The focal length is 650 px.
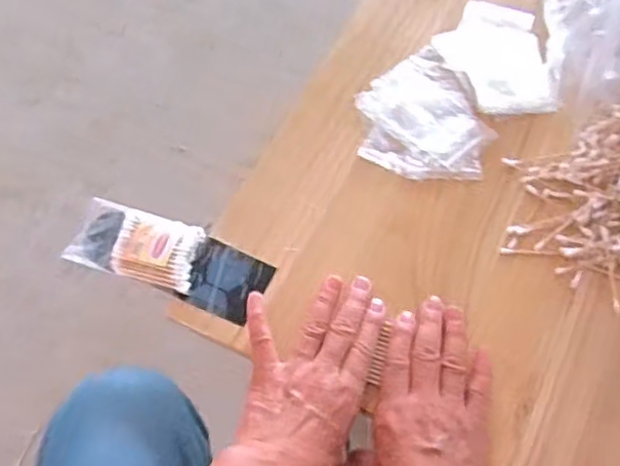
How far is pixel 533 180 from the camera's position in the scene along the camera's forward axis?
0.586 meters

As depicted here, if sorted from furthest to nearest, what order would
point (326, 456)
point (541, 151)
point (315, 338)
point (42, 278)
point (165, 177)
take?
point (165, 177), point (42, 278), point (541, 151), point (315, 338), point (326, 456)

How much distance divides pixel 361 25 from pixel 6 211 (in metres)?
0.797

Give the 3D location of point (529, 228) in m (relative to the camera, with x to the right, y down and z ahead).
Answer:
(0.186, -0.003, 0.560)

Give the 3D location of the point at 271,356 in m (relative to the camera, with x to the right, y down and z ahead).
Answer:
(-0.029, 0.092, 0.482)

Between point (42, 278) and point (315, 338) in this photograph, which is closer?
point (315, 338)

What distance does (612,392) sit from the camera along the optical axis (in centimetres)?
49.0

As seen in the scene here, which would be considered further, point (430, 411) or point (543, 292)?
point (543, 292)

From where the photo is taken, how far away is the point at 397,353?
49.4cm

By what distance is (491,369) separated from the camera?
499 mm

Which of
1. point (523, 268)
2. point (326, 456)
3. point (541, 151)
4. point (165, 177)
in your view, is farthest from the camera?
point (165, 177)

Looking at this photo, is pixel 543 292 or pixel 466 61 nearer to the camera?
pixel 543 292

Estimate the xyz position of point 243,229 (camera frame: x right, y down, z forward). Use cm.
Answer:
(-5.8, -0.3, 56.5)

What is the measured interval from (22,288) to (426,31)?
0.784 meters

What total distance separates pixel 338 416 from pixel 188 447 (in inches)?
5.76

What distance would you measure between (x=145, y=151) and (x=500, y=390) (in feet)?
3.116

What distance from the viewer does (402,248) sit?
556 millimetres

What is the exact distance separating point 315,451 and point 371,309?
0.425 feet

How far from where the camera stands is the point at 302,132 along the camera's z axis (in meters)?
0.617

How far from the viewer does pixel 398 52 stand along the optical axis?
674mm

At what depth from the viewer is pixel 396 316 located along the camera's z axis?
51.5 centimetres

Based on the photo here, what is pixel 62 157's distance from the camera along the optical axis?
1230 mm

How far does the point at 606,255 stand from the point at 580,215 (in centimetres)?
4.2
